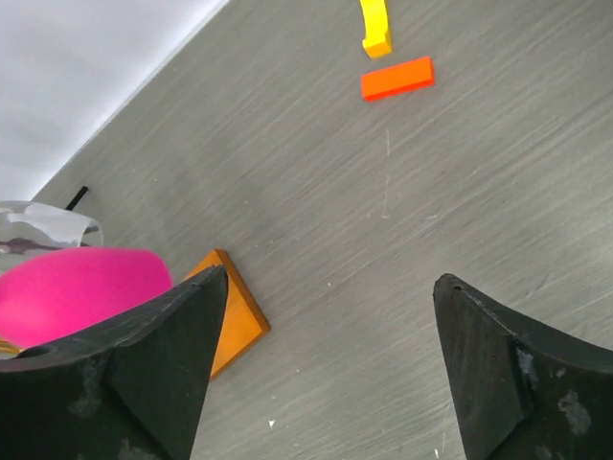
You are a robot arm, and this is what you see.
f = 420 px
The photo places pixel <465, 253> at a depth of 38.7 cm.
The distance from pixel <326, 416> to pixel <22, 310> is 30.4 cm.
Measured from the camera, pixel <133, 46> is 62.2 cm away.
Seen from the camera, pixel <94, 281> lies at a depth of 28.2 cm.
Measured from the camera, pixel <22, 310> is 25.4 cm away.
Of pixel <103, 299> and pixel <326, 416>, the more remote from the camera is pixel <326, 416>.
